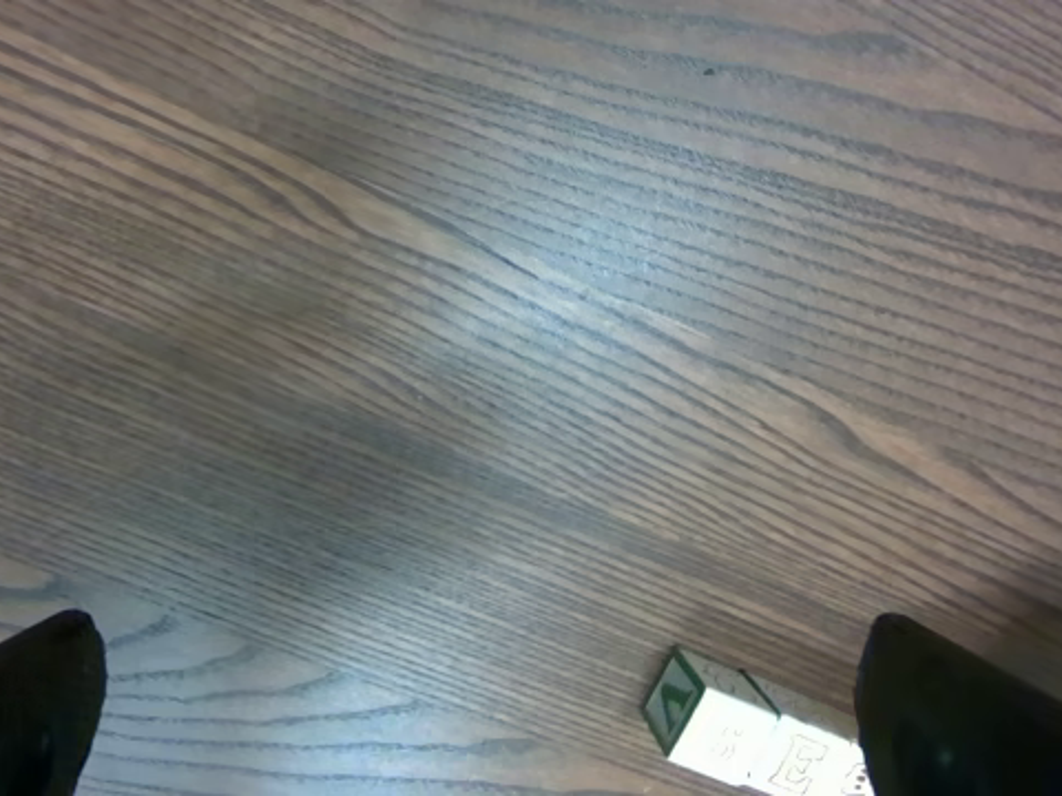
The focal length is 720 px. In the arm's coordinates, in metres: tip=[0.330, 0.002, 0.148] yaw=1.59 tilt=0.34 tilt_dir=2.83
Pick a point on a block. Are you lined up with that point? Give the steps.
Block: pixel (711, 715)
Where the gripper would land: (416, 435)
Offset right in the image ≈ 0.099 m
Offset up in the image ≈ -0.093 m
Image right, in the arm's axes = (cos(yaw), sin(yaw)) = (cos(1.59), sin(1.59)) = (-0.019, 1.000)
Image up, in the arm's axes = (-sin(yaw), cos(yaw)) = (-1.000, -0.019)
Move = offset right × image right + offset up × image up = 0.099 × (-0.019, 1.000) + (-0.093) × (-1.000, -0.019) = (0.091, 0.101) m
Target = tip + move = (0.330, 0.002) + (0.091, 0.101) = (0.421, 0.103) m
Distance to move = √(0.091² + 0.101²) = 0.136 m
Lined up (within 0.02 m)? 0.136 ≥ 0.02, so no
